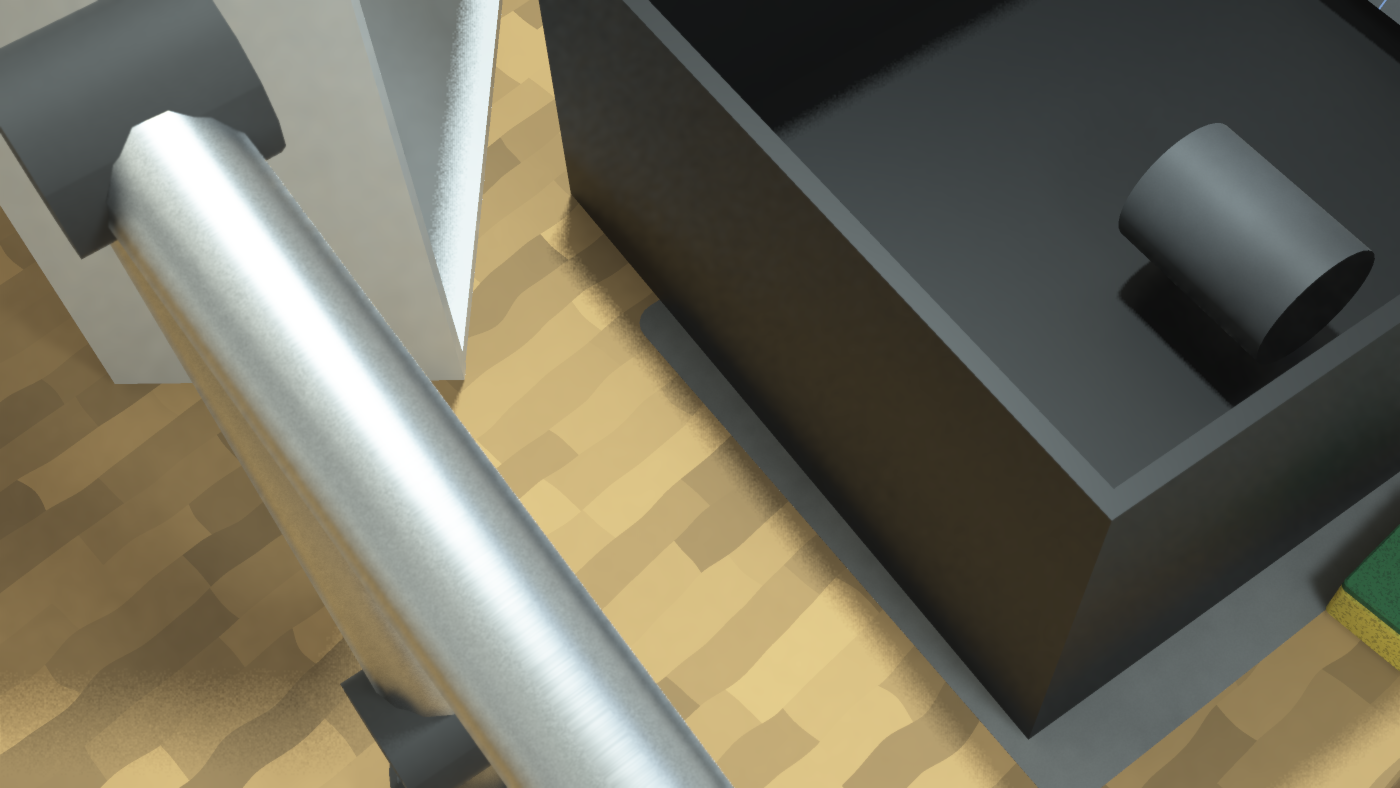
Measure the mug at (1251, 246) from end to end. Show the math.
Real span ≈ 11.9 cm
Opposite edges: (1158, 159), (1330, 320)
Span in pixels = √((1330 - 1158)² + (320 - 159)²) = 236 px
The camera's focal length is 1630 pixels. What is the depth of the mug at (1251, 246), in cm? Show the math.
Distance = focal length × real span / span in pixels = 1630 × 11.9 / 236 = 82.2 cm
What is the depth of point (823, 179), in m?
0.933
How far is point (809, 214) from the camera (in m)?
0.659
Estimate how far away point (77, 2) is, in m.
0.641
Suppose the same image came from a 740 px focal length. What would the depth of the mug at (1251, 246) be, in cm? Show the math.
Distance = focal length × real span / span in pixels = 740 × 11.9 / 236 = 37.3 cm
